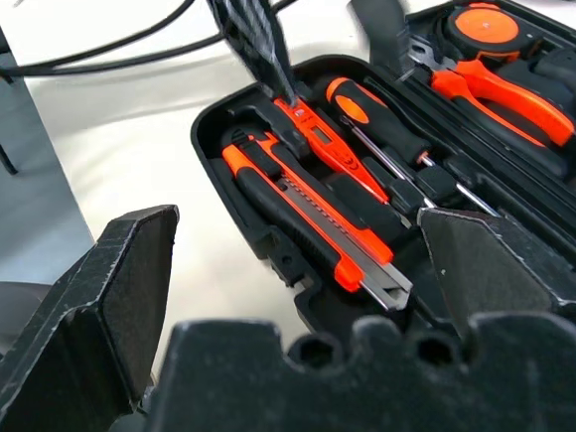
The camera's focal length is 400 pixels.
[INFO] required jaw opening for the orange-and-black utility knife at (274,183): 3.3 cm
